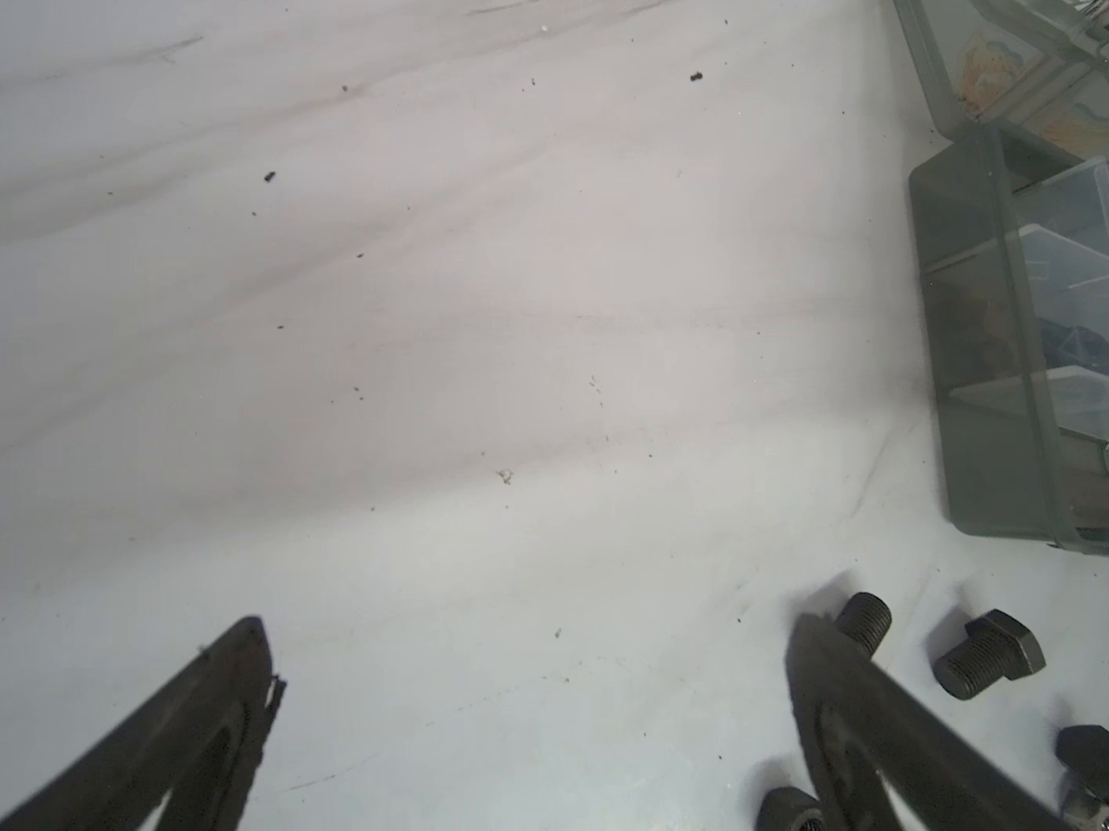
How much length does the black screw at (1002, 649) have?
0.043 m
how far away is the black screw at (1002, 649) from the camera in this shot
0.222 m
